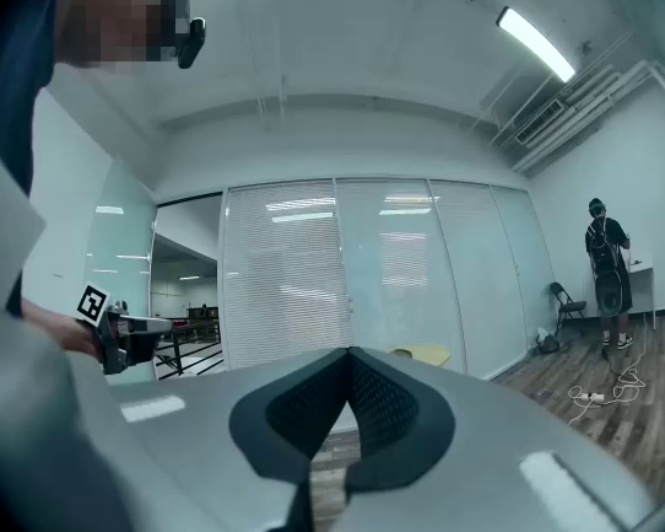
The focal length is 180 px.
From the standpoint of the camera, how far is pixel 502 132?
194.7 cm

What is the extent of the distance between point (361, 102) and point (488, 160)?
2238 millimetres

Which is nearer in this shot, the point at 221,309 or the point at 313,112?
the point at 221,309

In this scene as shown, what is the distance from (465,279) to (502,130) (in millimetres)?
2631

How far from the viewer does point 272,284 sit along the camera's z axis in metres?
1.68

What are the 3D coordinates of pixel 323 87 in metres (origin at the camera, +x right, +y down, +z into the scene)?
(-0.151, -2.091, 1.661)

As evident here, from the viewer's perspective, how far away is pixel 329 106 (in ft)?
6.77

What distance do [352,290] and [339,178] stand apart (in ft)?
3.94

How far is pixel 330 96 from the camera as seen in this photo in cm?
188.9

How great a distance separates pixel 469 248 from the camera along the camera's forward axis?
185.0 cm

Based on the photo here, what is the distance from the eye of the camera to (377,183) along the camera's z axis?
1.95 metres

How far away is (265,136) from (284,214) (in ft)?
3.65

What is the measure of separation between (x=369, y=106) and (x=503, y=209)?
2460 mm

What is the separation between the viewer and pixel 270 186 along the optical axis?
6.096 feet

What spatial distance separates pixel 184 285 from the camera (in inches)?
139.20

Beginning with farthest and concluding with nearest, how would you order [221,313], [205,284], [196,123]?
[205,284] → [196,123] → [221,313]

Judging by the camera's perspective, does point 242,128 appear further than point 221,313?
Yes

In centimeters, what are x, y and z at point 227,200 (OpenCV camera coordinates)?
(-113.0, -68.2, 179.1)

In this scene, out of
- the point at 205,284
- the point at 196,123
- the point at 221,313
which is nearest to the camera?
the point at 221,313

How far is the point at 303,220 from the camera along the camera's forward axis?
1807 mm

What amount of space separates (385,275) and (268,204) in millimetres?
1397

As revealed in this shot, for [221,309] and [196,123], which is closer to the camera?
[221,309]

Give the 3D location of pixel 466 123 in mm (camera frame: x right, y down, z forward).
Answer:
(2201, -2375, 2131)
